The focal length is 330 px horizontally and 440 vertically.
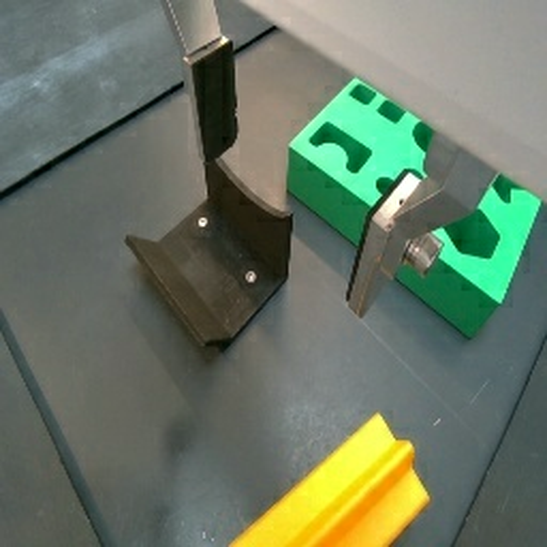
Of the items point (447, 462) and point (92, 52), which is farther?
point (92, 52)

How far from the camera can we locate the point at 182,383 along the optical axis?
294 millimetres

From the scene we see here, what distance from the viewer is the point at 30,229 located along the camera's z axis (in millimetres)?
368

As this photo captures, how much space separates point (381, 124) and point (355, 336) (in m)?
0.190

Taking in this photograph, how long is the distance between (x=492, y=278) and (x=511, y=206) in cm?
8.1

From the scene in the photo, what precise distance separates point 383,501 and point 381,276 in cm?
15.3

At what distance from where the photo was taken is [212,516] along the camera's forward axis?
249 mm

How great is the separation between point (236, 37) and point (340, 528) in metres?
0.525

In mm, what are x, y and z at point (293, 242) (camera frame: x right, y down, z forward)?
(29, -26, 366)

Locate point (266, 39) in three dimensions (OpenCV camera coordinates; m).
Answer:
(-0.002, -0.294, 0.555)

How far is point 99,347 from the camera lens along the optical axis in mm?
307

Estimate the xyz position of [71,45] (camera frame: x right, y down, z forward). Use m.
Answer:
(-0.247, -0.216, 0.416)

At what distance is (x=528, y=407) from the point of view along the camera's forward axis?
0.906 feet

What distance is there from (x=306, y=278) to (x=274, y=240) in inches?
2.13

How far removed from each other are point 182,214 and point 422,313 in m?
0.267

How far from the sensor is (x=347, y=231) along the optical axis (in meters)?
0.363

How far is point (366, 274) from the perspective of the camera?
12.9 cm

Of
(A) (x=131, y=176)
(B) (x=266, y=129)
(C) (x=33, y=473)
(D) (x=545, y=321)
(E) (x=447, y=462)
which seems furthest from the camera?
(B) (x=266, y=129)

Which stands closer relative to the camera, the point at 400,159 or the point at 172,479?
the point at 172,479

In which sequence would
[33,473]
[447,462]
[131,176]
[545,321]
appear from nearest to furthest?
[33,473]
[447,462]
[545,321]
[131,176]

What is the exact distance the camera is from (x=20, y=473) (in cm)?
23.4

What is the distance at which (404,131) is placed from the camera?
0.376 meters

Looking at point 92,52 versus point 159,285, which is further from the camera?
point 92,52
